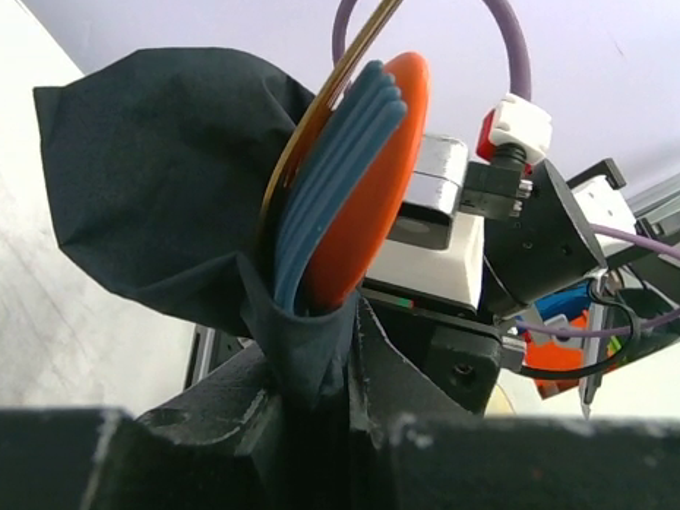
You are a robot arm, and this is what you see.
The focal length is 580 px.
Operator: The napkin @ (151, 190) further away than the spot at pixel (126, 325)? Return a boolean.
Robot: false
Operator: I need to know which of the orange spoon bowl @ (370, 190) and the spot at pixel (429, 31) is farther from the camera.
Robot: spot at pixel (429, 31)
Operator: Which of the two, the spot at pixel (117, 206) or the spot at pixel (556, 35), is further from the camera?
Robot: spot at pixel (556, 35)
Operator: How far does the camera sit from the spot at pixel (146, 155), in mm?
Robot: 98
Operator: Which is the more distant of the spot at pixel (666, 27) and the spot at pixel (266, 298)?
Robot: spot at pixel (666, 27)
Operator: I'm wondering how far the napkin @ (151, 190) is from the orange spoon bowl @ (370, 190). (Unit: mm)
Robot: 40
